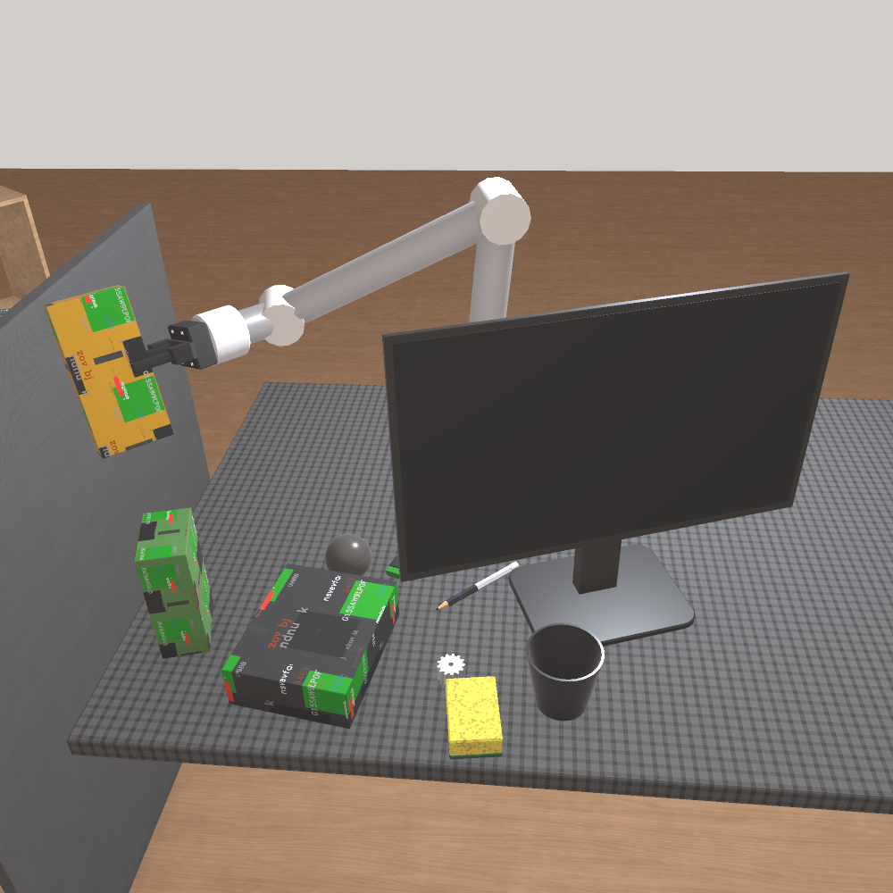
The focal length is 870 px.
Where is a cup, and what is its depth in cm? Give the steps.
Position in the image: (564, 662)
Endpoints: (565, 623), (565, 720)
Size in pixels = 720 − 623 = 97 px
True size ≈ 11.1 cm
Distance from the camera = focal length × true size ÷ size in pixels = 870 × 11.1 ÷ 97 = 99.6 cm
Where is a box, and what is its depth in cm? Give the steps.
Position in the image: (106, 370)
Endpoints: (83, 295), (134, 447)
Size in pixels = √((134 − 83)² + (447 − 295)²) = 160 px
True size ≈ 20.1 cm
Distance from the camera = focal length × true size ÷ size in pixels = 870 × 20.1 ÷ 160 = 109.3 cm
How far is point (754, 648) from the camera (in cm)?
111.4
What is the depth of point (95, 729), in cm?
103.5
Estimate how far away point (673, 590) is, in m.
1.192
